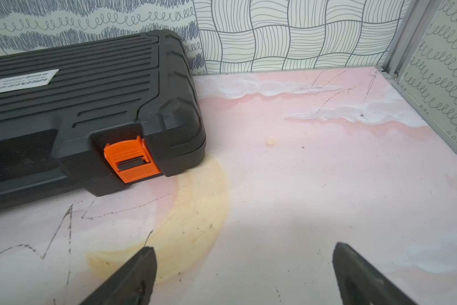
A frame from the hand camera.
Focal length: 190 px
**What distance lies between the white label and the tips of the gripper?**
13.1 in.

